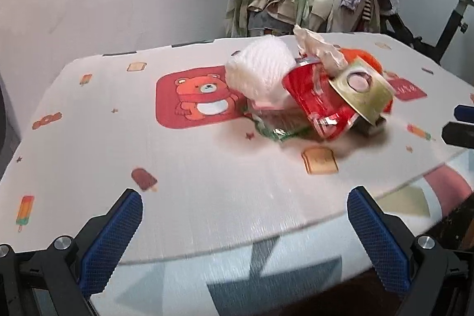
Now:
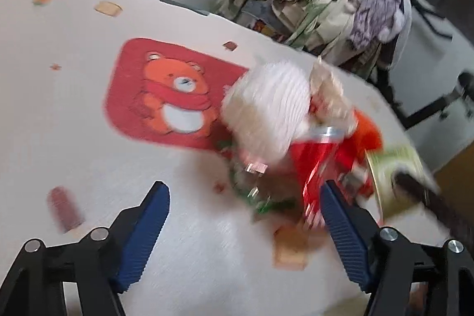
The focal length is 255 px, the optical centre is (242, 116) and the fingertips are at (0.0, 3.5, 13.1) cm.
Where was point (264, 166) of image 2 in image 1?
[265, 103]
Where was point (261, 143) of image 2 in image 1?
[254, 88]
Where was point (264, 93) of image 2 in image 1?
[241, 57]
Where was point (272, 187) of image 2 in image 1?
[288, 123]
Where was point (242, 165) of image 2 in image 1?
[258, 115]
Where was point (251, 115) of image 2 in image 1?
[241, 74]
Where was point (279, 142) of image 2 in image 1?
[267, 83]
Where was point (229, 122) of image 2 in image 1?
[233, 87]
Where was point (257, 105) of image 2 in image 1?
[240, 66]
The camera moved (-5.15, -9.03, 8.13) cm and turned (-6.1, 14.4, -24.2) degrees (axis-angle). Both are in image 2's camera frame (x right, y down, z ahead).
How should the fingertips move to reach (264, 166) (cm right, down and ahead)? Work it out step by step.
Match in image 1: (265, 103)
Lens distortion: small
Without the rotation = (265, 103) rotated by (6.1, -14.4, 24.2) degrees = (211, 73)
Shift in y = 73 - 166 = -93 px
Pixels from centre = 73 - 116 = -43 px
Depth = (focal length * move down - pixels from centre * move ahead) / shift = (255 * (-9.03) - (-43) * 8.13) / (-93) = (-2302.65 - (-349.59)) / (-93) = -1953.06 / (-93) = 21.0 cm
Right of the camera = (x - centre x) * depth / focal length = (264 - 242) * 21.0 / 255 = 1.8 cm
Down from the camera = (y - centre y) * depth / focal length = (166 - 116) * 21.0 / 255 = 4.1 cm
From the fingertips = (right, down, depth) - fingertips = (1.8, 4.1, 21.0) - (0.0, 3.5, 13.1) = (1.8, 0.6, 7.9) cm
Between the fingers? no
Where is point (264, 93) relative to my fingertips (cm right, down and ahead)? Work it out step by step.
Match in image 1: (241, 57)
Lens distortion: small
Without the rotation = (241, 57) rotated by (6.1, -14.4, 24.2) degrees = (208, 18)
Shift in y = 18 - 93 = -75 px
Pixels from centre = 18 - 116 = -98 px
Depth = (focal length * move down - pixels from centre * move ahead) / shift = (255 * (-9.03) - (-98) * 8.13) / (-75) = (-2302.65 - (-796.74)) / (-75) = -1505.91 / (-75) = 20.1 cm
Right of the camera = (x - centre x) * depth / focal length = (264 - 242) * 20.1 / 255 = 1.7 cm
Down from the camera = (y - centre y) * depth / focal length = (93 - 116) * 20.1 / 255 = -1.8 cm
From the fingertips = (right, down, depth) - fingertips = (1.7, -1.8, 20.1) - (0.0, 3.5, 13.1) = (1.7, -5.3, 7.0) cm
Between the fingers? no
